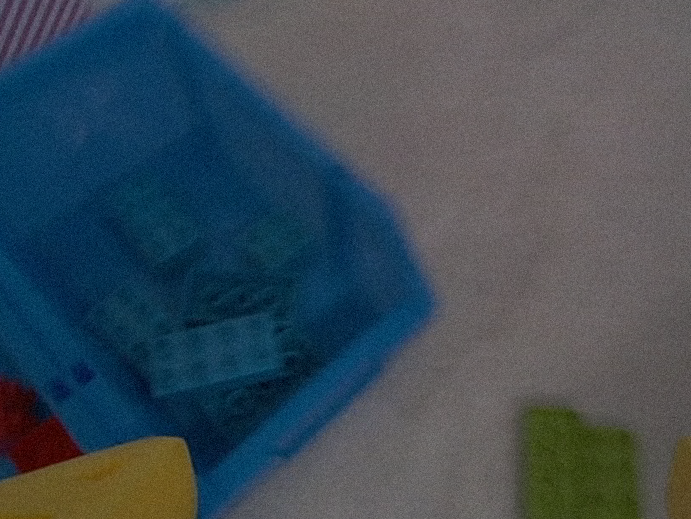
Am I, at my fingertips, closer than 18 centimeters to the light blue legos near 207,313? Nope
